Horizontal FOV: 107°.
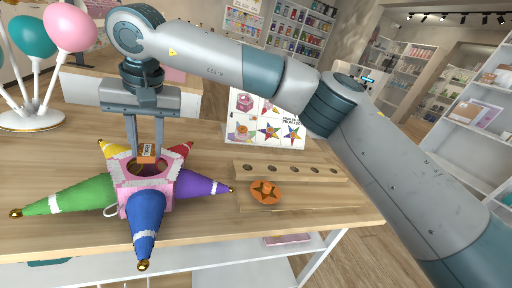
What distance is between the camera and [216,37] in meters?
0.290

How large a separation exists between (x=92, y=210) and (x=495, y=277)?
0.656 m

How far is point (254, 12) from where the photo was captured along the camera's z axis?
434.4 centimetres

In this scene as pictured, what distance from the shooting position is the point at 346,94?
28.8 cm

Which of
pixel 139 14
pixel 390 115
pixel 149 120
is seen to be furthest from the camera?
pixel 390 115

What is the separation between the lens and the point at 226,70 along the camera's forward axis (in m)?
0.299

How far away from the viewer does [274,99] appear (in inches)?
13.10

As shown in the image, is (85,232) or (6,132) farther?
(6,132)

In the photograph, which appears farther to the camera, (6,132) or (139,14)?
(6,132)

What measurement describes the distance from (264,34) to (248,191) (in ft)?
15.815

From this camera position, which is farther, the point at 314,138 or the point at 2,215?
the point at 314,138

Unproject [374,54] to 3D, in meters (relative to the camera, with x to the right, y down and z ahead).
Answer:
(3.791, -2.863, 6.051)

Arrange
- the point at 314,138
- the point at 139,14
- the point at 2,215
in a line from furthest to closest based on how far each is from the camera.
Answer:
the point at 314,138, the point at 2,215, the point at 139,14

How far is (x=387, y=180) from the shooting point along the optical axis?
230 mm

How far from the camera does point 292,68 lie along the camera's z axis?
30.6 centimetres

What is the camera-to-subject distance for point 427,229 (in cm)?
19.8

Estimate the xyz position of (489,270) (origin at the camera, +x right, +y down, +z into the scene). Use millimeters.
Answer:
(205, 111, 166)

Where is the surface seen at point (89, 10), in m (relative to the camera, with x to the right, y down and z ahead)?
(-0.754, -0.605, 0.857)

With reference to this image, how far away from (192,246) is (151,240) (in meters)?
0.444

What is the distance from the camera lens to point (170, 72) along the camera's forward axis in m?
1.208

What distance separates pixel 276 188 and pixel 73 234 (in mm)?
519

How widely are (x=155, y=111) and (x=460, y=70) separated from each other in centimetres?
1068.8

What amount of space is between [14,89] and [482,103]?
519.9cm
